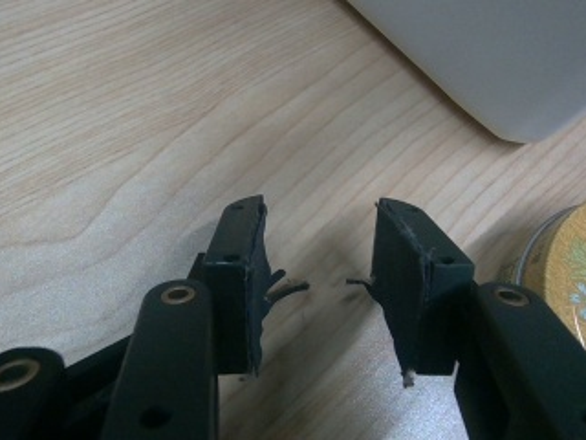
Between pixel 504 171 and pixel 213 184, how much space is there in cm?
9.6

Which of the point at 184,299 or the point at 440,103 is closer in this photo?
the point at 184,299

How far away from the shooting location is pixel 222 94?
132mm

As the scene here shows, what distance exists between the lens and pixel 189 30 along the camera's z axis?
141mm

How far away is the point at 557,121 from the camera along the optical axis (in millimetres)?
118

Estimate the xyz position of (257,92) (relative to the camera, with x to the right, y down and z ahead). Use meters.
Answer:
(-0.012, -0.043, 0.134)

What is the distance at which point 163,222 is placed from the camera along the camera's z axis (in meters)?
0.112

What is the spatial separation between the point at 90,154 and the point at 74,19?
0.189ft

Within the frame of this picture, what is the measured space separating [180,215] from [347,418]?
0.070 m

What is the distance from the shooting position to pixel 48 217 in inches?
4.28

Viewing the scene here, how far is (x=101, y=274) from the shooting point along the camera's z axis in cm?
10.4

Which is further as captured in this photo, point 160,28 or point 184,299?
point 160,28

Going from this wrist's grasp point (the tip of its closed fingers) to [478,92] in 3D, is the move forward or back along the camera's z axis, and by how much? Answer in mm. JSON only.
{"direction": "forward", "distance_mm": 18}

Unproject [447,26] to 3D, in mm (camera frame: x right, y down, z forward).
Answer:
(49, -61, 126)

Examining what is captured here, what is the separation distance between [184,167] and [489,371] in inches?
3.72

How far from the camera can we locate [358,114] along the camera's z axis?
0.135 metres

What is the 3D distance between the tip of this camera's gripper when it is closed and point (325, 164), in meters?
0.028

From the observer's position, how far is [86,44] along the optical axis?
5.25 inches

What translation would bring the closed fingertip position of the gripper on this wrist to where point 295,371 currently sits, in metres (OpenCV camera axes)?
(-0.007, 0.032, -0.012)

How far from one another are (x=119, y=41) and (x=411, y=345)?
0.438 feet

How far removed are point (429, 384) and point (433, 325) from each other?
0.039 meters

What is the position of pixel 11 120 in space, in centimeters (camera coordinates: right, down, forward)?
(-8.7, -3.1, 11.9)

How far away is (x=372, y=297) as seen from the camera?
111 millimetres

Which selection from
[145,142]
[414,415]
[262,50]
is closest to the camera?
[414,415]

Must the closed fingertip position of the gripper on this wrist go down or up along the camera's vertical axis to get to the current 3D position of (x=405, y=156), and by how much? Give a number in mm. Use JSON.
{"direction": "up", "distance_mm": 27}

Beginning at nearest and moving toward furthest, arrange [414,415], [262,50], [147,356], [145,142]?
[147,356]
[414,415]
[145,142]
[262,50]

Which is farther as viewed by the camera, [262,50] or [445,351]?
[262,50]
